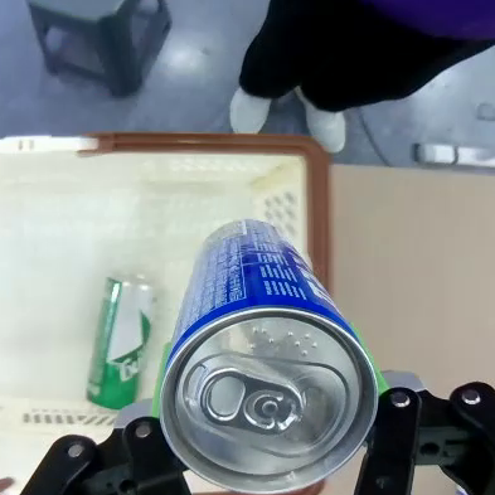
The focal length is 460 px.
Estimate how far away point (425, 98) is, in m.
1.406
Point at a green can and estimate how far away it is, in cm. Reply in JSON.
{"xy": [122, 340], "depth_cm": 41.6}
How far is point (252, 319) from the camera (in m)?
0.102
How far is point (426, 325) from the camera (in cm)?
51.7
